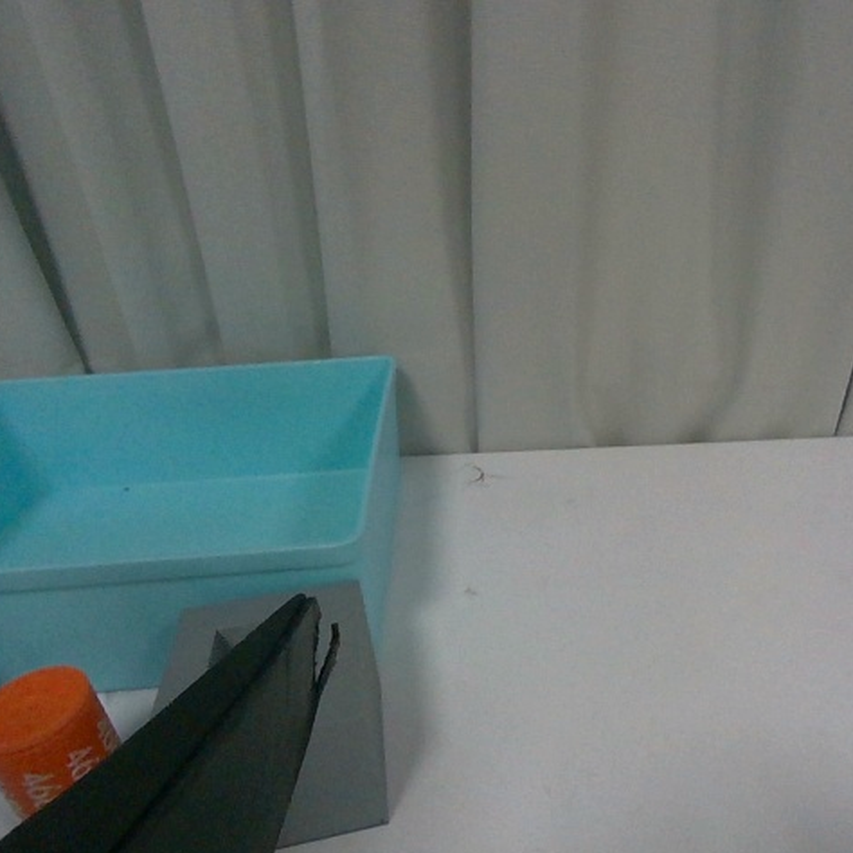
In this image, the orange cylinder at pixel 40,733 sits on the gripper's left.
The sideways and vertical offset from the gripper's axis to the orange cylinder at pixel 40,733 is 20.8cm to the left and 18.2cm down.
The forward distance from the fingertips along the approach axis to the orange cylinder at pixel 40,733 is 11.6cm.
